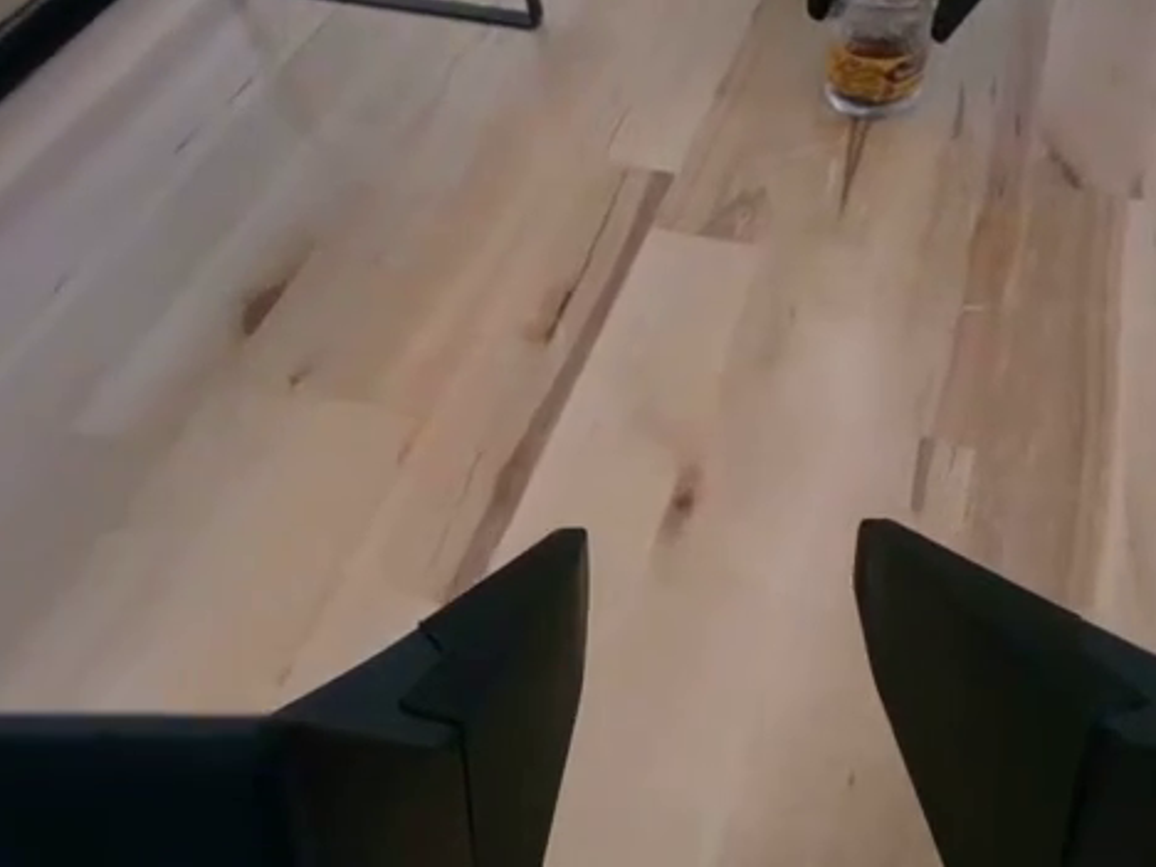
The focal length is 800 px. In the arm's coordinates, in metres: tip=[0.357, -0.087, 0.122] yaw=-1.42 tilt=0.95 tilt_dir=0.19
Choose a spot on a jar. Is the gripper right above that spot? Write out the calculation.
Jar: at (878, 55)
Where the gripper would land: (717, 765)
Error right in the picture ≈ 0.075 m
Error up in the picture ≈ 0.259 m
Picture right, in the arm's axes = (cos(yaw), sin(yaw)) = (cos(-1.42), sin(-1.42)) = (0.150, -0.989)
Picture up, in the arm's axes = (-sin(yaw), cos(yaw)) = (0.989, 0.150)
Move = error right * picture right + error up * picture up = 0.075 * (0.150, -0.989) + 0.259 * (0.989, 0.150) = (0.267, -0.035) m
Target = tip + move = (0.357, -0.087) + (0.267, -0.035) = (0.624, -0.122) m
Length of the move = sqrt(0.267^2 + (-0.035)^2) = 0.269 m
Lined up (within 0.02 m)? 0.269 >= 0.02, so no
